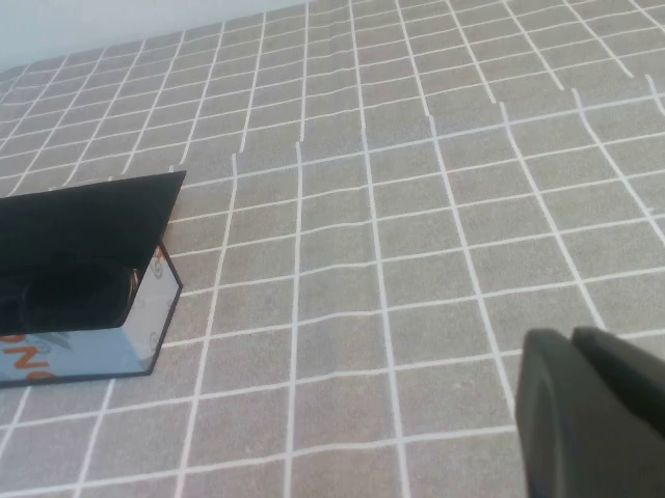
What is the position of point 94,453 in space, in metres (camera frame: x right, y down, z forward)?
(-0.112, 0.091, 0.301)

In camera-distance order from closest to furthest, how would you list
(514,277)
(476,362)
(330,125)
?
(476,362)
(514,277)
(330,125)

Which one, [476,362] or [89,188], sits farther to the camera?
[89,188]

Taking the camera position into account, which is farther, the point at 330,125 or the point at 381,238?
the point at 330,125

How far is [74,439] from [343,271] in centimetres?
16.5

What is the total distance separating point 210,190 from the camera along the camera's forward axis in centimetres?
47.0

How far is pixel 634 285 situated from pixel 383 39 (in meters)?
0.397

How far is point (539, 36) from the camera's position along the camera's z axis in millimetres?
546

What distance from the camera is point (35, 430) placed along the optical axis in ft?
1.054

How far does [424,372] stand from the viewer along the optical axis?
29.6cm

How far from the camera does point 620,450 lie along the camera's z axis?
7.5 centimetres

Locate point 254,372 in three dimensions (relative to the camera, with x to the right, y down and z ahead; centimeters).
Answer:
(-3.9, 5.6, 31.9)

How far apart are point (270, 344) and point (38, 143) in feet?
1.330

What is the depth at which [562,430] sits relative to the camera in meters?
0.082

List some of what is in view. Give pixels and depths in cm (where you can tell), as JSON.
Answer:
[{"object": "glasses", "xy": [62, 294]}, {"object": "case", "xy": [88, 281], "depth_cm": 34.4}]

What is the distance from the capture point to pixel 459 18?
619 mm

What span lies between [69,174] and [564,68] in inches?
16.31

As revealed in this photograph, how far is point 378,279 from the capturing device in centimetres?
35.3
